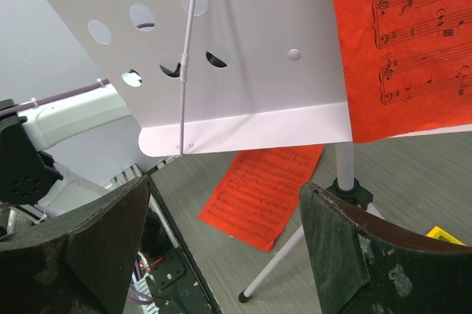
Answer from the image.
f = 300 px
aligned with the red sheet-music page at (428, 35) within 1.9 inches? Return a boolean.
False
